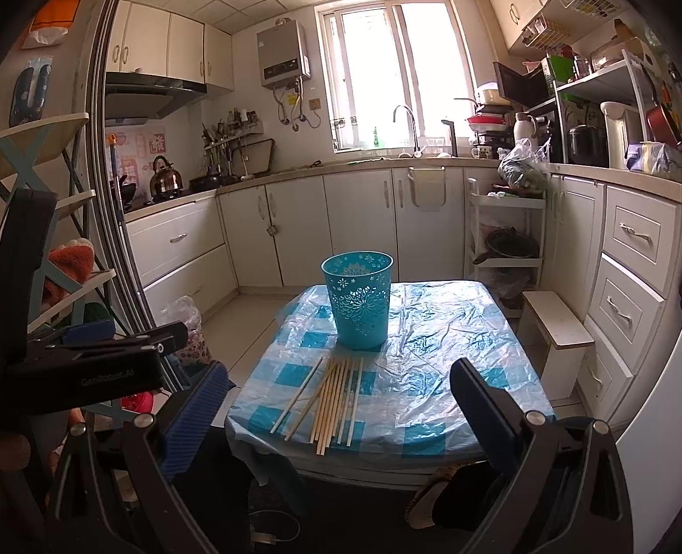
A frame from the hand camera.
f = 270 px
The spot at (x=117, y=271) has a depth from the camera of 0.54 m.
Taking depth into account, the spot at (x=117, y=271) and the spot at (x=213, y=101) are 2.05 m apart.
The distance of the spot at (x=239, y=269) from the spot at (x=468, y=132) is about 1.87 m.
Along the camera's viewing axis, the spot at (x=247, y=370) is 1.10 m out.
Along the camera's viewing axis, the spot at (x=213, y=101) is 1.80 m out.
